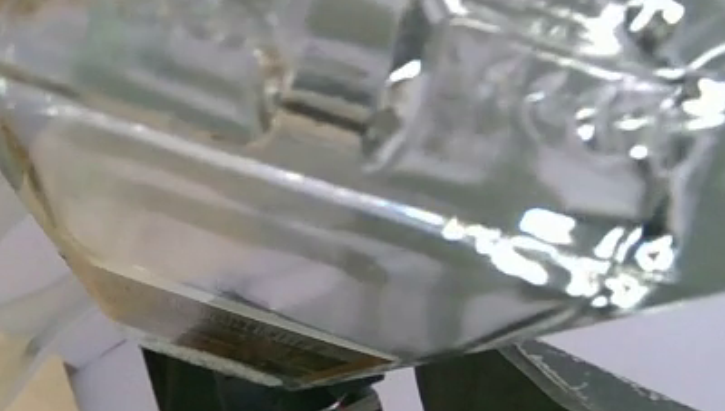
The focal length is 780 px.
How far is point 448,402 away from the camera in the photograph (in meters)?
0.132

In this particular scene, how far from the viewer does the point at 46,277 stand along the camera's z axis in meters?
0.941

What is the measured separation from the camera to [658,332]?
95.3 centimetres

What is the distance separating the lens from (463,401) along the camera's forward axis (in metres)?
0.125
